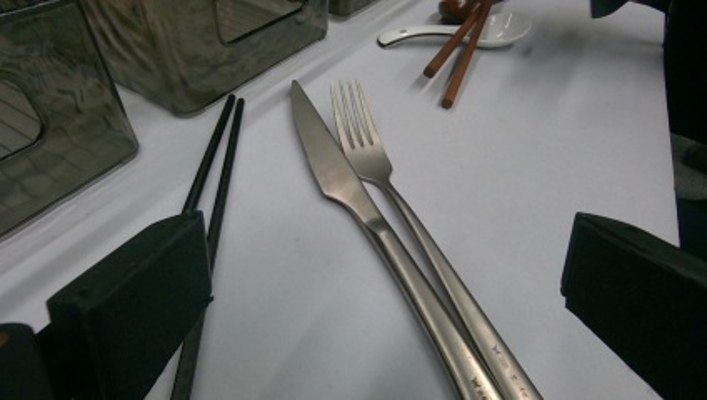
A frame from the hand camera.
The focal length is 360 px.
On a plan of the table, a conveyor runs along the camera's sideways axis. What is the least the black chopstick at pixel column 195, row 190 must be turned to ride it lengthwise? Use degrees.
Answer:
approximately 89°
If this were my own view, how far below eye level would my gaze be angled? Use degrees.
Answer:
approximately 49°
